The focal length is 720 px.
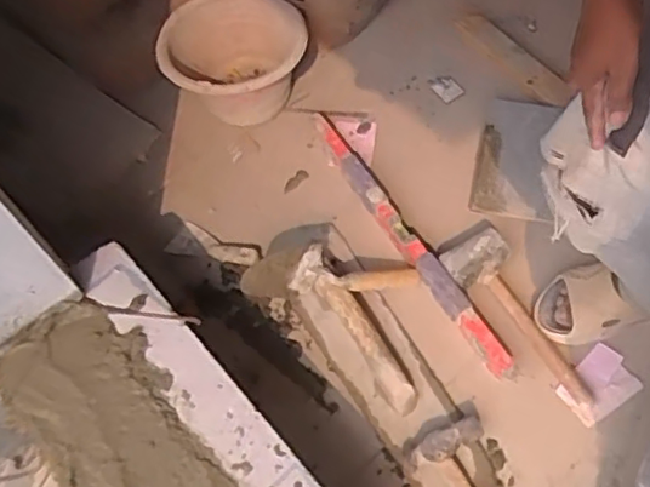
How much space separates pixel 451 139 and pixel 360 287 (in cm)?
37.5

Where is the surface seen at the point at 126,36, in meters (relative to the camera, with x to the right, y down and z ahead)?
(-0.357, -0.381, 1.360)

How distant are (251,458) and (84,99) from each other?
713mm

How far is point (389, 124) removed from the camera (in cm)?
136.6

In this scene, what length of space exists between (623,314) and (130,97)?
942mm

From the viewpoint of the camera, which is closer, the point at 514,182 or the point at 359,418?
the point at 359,418

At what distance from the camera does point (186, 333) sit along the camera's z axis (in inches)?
39.04

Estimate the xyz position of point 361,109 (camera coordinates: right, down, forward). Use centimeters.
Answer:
(7.2, -25.9, 138.2)

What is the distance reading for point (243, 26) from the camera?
1386 millimetres

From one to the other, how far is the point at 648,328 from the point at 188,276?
793 millimetres

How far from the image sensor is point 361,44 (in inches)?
57.29

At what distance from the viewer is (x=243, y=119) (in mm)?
1353

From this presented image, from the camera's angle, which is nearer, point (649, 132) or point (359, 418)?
point (649, 132)

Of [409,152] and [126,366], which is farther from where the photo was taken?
[409,152]

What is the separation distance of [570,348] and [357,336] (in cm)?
33.8

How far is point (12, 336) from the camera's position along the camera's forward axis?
974mm

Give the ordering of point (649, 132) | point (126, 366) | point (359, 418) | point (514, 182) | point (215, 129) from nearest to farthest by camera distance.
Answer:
point (649, 132) → point (126, 366) → point (359, 418) → point (514, 182) → point (215, 129)

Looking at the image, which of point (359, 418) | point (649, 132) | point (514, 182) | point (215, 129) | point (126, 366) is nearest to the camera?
point (649, 132)

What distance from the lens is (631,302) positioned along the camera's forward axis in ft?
3.426

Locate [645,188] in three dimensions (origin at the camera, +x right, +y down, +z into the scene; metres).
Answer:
(0.301, -0.050, 0.643)

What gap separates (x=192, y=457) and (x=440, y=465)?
12.95 inches

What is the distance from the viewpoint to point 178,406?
0.930 metres

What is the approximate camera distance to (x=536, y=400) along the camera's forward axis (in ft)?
3.509
